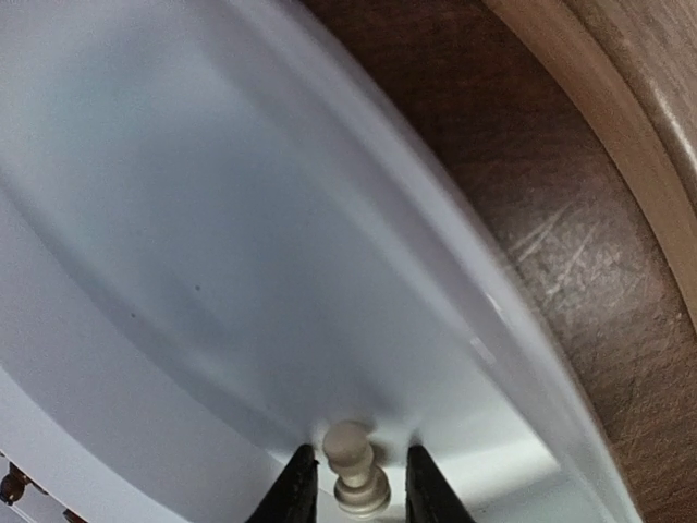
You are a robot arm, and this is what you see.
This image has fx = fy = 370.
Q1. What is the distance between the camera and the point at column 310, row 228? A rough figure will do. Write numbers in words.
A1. Six centimetres.

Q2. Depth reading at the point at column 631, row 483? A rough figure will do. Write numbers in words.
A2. Ten centimetres.

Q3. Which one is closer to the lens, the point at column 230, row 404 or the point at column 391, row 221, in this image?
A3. The point at column 391, row 221.

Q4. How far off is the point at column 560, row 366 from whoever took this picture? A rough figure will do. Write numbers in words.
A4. Eight centimetres.

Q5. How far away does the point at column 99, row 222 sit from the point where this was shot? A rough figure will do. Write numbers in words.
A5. Seven centimetres.

